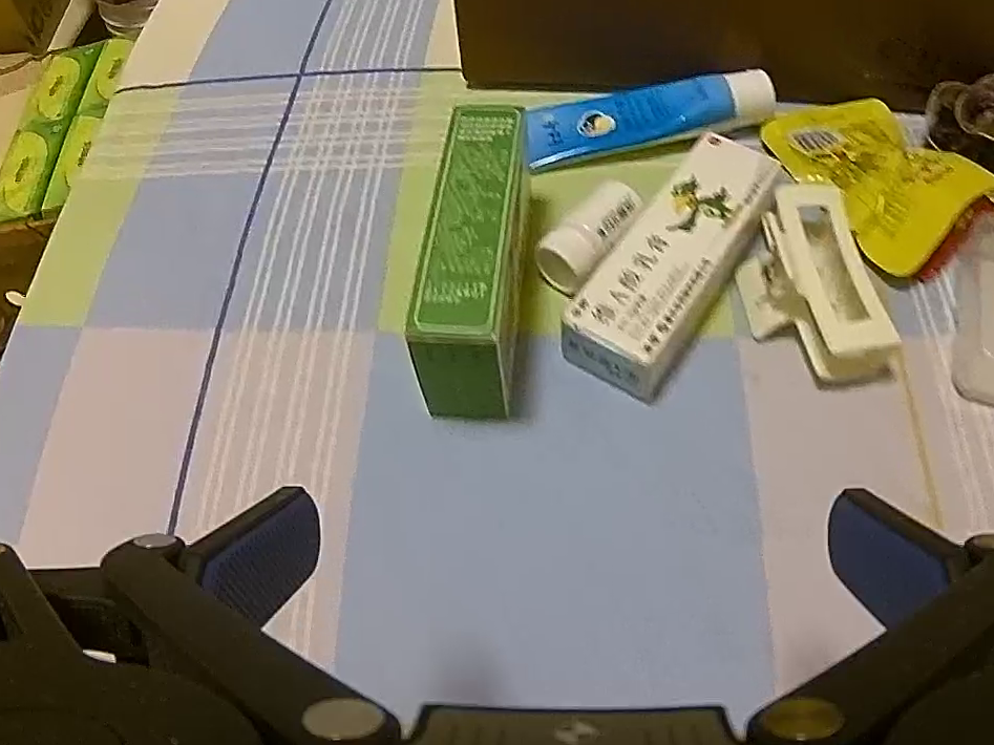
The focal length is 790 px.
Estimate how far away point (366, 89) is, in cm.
41.1
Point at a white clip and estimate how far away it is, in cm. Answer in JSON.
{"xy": [827, 280], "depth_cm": 30.4}
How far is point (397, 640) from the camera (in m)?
0.248
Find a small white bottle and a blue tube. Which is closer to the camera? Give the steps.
Small white bottle: pixel (591, 238), depth ≈ 31.7 cm
Blue tube: pixel (649, 118), depth ≈ 38.0 cm
Depths: 31.7 < 38.0
Closer to the camera: small white bottle
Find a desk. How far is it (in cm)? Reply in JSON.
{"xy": [659, 532], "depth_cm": 27.3}
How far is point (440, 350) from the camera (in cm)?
25.9
